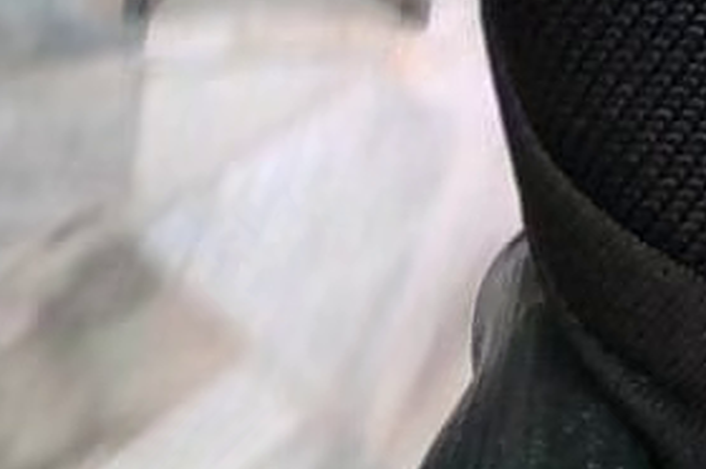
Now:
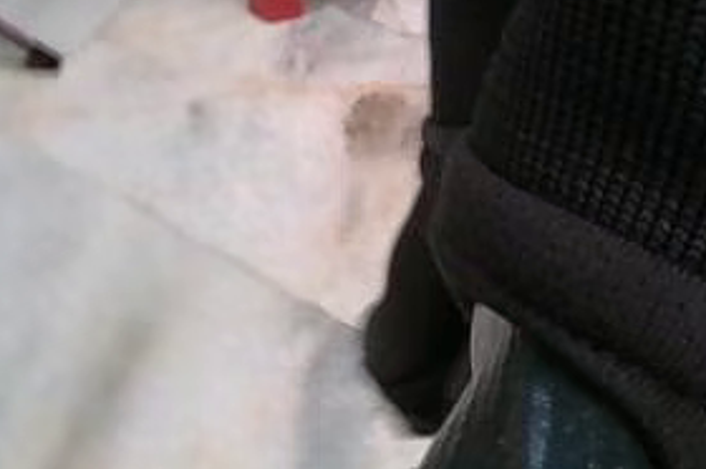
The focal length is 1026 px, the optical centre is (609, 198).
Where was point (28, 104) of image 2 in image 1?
[402, 51]
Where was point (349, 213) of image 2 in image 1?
hidden
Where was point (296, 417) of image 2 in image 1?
hidden
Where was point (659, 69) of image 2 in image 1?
moved
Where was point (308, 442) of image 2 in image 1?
hidden
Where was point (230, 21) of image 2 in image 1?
out of view
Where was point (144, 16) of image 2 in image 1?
out of view
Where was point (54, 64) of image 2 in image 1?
[424, 11]
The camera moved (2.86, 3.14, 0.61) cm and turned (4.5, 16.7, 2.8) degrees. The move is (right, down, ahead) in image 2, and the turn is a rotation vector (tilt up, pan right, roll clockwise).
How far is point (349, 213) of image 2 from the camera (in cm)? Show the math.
In image 1: hidden, so can't triangulate
Depth ≈ 95.8 cm
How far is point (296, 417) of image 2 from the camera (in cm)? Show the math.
In image 1: hidden, so can't triangulate
Depth ≈ 85.4 cm
